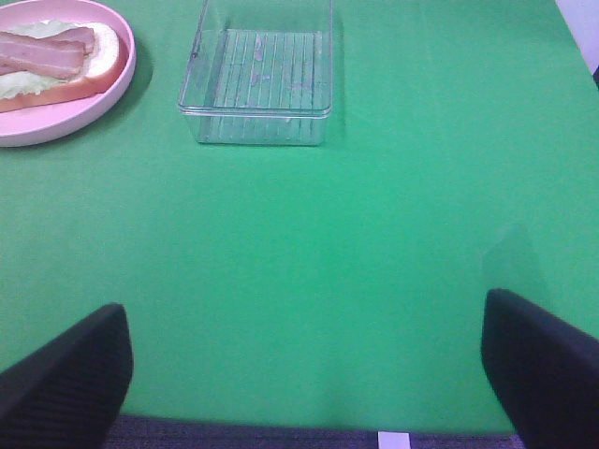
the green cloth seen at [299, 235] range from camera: 37.8 centimetres
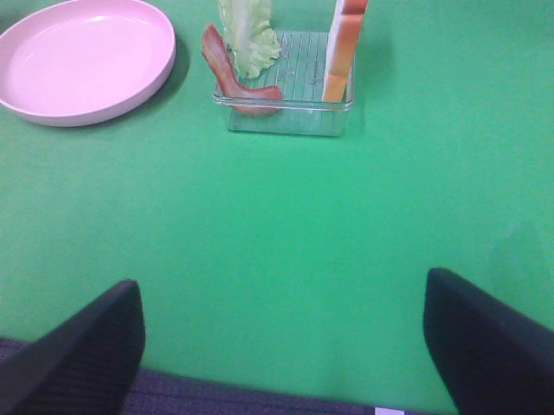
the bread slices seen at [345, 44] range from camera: 35.4 centimetres
